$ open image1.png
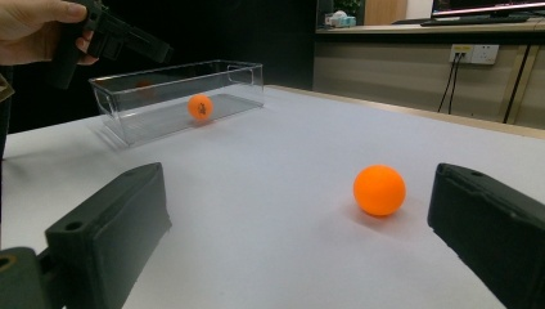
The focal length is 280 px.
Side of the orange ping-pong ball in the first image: right.
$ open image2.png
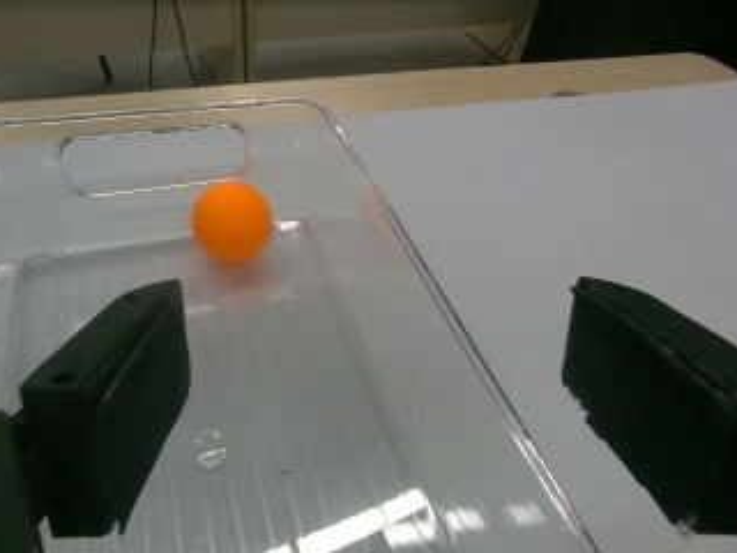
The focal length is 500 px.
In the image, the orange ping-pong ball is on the left.
